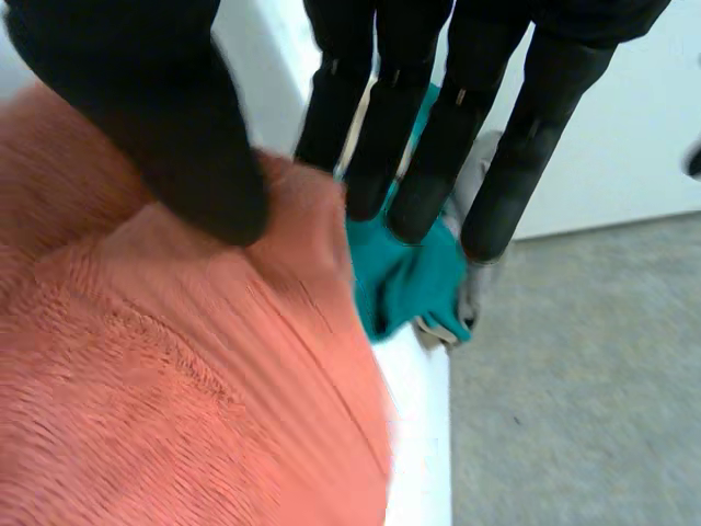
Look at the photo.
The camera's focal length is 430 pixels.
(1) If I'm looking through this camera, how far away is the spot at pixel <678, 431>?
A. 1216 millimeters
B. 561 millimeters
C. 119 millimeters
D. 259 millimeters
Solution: B
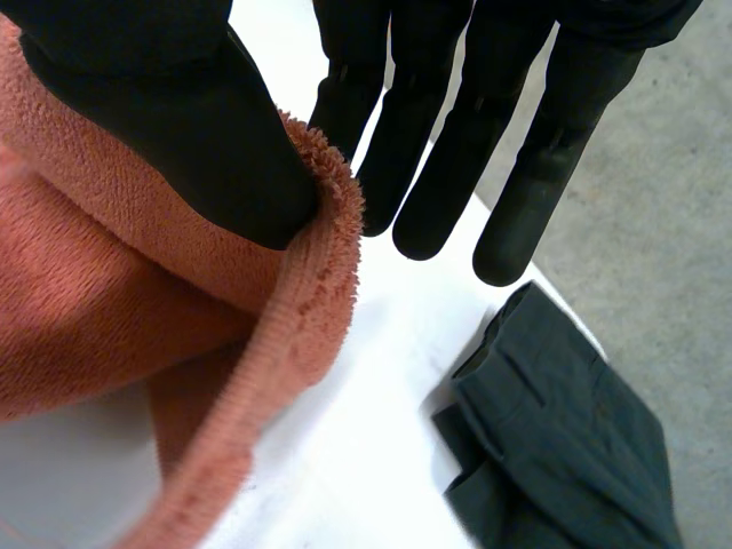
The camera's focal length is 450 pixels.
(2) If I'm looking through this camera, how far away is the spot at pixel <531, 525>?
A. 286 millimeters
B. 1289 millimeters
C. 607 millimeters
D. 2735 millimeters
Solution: A
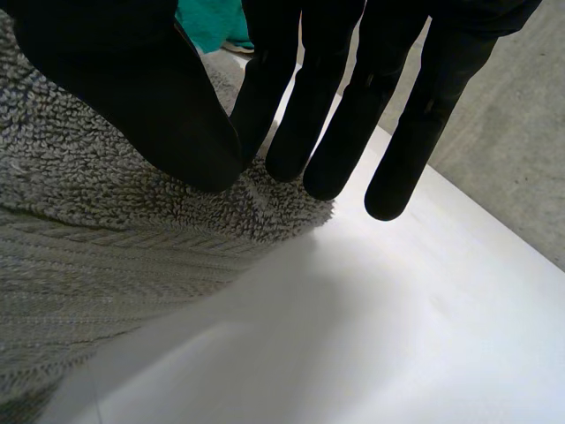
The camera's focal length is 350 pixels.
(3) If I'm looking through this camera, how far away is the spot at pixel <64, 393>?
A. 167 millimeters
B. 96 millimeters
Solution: B
